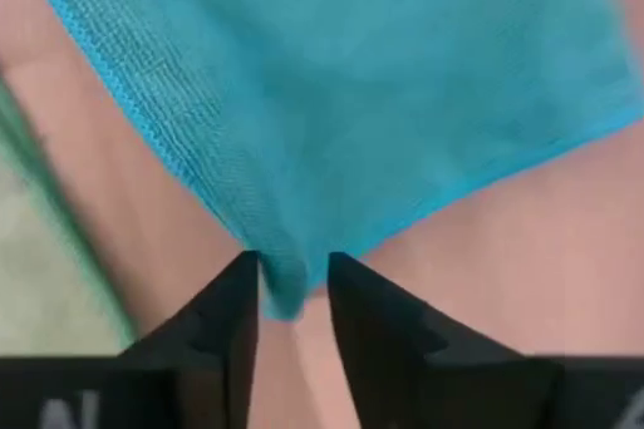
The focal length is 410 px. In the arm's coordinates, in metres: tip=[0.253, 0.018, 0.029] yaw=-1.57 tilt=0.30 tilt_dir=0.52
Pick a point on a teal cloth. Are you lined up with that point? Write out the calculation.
Teal cloth: at (337, 98)
Going straight down, the gripper lands at: (308, 241)
Gap right in the picture ≈ 0.008 m
Gap up in the picture ≈ 0.050 m
Picture right, in the arm's axes = (cos(yaw), sin(yaw)) = (cos(-1.57), sin(-1.57)) = (0.001, -1.000)
Picture up, in the arm's axes = (-sin(yaw), cos(yaw)) = (1.000, 0.001)
Move = gap right · picture right + gap up · picture up = 0.008 · (0.001, -1.000) + 0.050 · (1.000, 0.001) = (0.050, -0.008) m
Goal = tip + move = (0.253, 0.018) + (0.050, -0.008) = (0.303, 0.010) m
Distance to move = √(0.050² + (-0.008)²) = 0.051 m
Lined up (within 0.02 m)? 0.051 ≥ 0.02, so no
